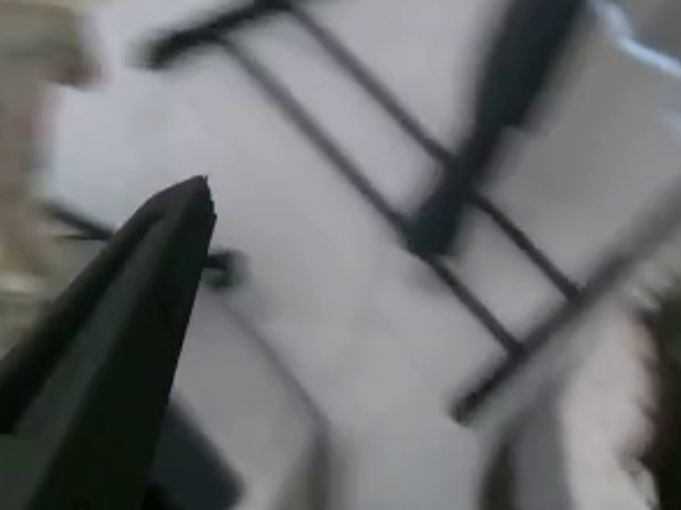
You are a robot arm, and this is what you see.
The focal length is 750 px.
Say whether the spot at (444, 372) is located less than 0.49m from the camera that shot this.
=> no
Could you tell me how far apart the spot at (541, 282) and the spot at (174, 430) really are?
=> It's about 0.632m.
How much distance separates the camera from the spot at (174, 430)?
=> The spot at (174, 430) sits about 0.727m away.
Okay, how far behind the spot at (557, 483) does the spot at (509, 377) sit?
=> 0.331m.
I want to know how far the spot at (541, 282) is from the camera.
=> Depth: 1.140m.
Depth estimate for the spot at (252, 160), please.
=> 1.157m or so.
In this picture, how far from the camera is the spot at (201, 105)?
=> Somewhere near 1.185m.
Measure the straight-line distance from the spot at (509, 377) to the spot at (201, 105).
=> I get 0.622m.
